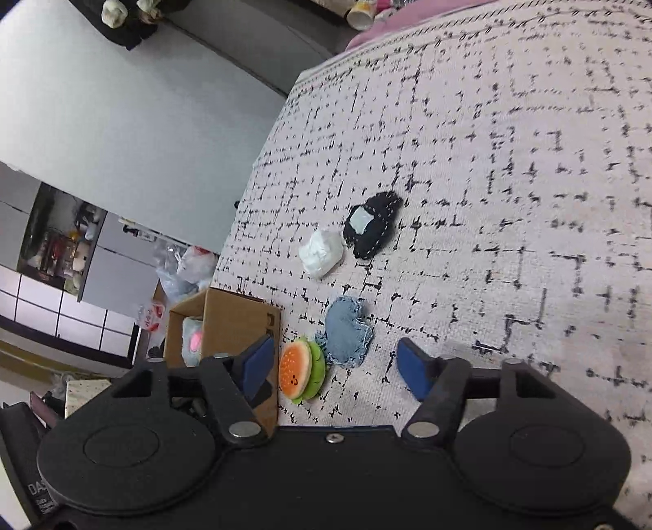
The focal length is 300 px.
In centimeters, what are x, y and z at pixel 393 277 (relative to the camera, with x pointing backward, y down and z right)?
(-24.6, 0.7, 4.8)

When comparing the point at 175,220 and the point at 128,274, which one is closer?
the point at 175,220

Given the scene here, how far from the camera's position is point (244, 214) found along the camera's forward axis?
485 mm

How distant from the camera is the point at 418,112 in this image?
10.95 inches

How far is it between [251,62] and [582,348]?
5.272 ft

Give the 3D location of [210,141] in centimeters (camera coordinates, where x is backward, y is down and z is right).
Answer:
(-127.6, -60.5, -59.5)

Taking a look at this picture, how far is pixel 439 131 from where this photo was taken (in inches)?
9.89

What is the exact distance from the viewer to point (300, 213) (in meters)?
0.382

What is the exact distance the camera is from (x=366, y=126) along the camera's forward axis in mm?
333

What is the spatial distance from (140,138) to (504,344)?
1.477 metres

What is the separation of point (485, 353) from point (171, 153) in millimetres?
1438

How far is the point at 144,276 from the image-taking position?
85.67 inches

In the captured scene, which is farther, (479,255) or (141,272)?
(141,272)

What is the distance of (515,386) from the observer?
67 millimetres

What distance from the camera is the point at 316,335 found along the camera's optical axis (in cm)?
28.9

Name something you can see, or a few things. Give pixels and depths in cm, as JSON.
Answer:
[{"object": "burger", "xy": [301, 371], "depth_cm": 25.1}, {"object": "box", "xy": [241, 322], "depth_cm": 30.4}]

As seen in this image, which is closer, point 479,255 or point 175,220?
point 479,255

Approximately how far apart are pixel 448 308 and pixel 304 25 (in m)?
0.650
